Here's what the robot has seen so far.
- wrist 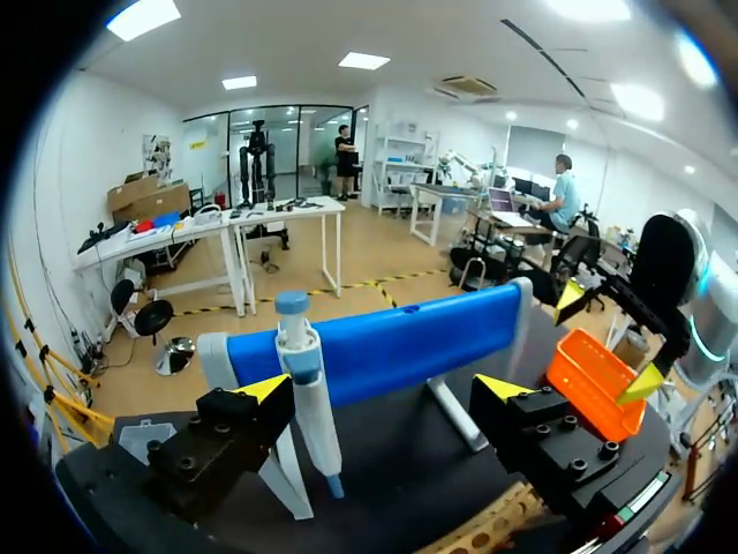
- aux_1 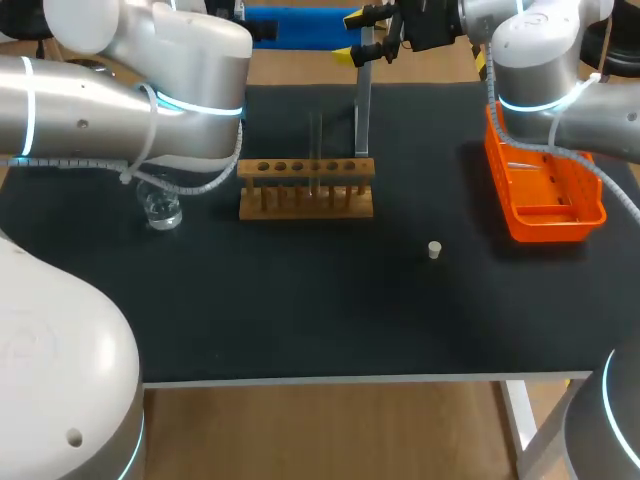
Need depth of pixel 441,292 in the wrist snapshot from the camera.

Roughly 2.20 m from the viewpoint.

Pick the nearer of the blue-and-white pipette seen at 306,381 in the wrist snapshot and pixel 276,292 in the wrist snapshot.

The blue-and-white pipette seen at 306,381 in the wrist snapshot sits closer.

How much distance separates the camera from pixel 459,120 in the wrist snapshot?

Depth: 4.25 m.

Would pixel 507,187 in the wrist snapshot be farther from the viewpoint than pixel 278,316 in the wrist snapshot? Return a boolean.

True

